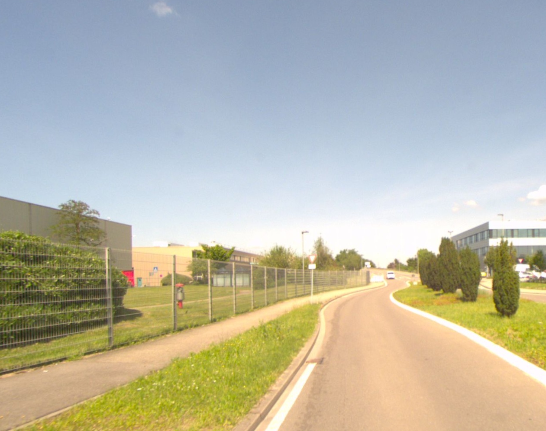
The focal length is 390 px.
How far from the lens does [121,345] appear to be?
9.85 m

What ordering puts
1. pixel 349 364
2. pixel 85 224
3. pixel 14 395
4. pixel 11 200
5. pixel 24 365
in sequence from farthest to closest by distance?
1. pixel 85 224
2. pixel 11 200
3. pixel 24 365
4. pixel 349 364
5. pixel 14 395

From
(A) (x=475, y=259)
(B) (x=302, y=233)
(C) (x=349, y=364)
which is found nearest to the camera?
(C) (x=349, y=364)

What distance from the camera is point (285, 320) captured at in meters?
13.5

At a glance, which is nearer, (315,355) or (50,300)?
(315,355)

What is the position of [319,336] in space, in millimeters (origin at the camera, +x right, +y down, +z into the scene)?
(1351, 3419, 10814)

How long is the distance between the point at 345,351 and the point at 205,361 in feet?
9.95

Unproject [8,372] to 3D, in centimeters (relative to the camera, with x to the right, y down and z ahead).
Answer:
(-422, 269, 745)

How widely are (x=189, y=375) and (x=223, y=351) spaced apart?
1.79m

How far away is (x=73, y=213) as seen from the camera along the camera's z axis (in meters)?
71.6

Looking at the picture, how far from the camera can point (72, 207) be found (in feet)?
211

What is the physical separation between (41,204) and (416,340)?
66226mm

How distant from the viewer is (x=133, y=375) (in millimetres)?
6890

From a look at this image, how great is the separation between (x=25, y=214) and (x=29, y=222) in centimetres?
120

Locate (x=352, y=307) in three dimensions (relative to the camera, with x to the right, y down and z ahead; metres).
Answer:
(4.36, 4.95, 20.51)

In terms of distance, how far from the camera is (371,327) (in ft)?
41.0

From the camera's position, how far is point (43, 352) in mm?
8918

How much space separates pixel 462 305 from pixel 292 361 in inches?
516

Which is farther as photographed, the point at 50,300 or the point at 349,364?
the point at 50,300

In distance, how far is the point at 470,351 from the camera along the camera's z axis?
7.41 meters

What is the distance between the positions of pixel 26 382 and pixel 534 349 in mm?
9220

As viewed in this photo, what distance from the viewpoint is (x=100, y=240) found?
76.8 m

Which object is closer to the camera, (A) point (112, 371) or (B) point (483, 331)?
(A) point (112, 371)
